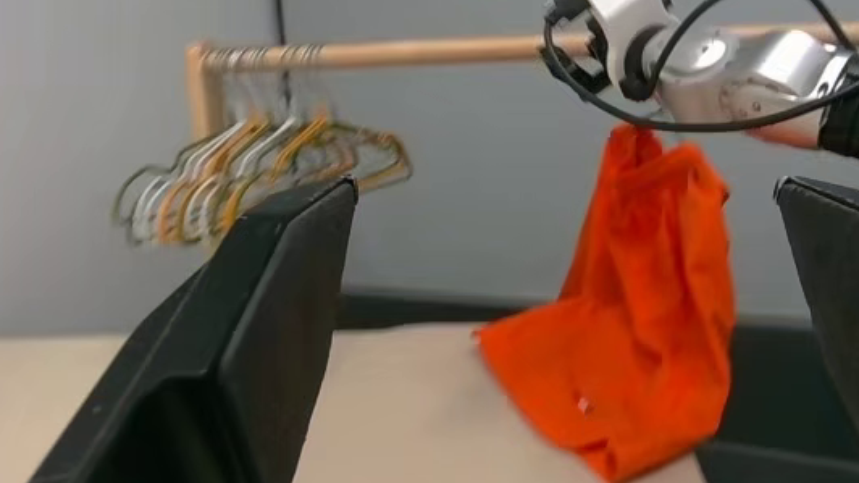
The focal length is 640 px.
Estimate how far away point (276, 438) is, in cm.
7.2
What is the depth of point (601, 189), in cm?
65.4
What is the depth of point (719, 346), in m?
0.507
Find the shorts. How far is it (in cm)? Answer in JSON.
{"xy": [638, 310], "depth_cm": 60.4}
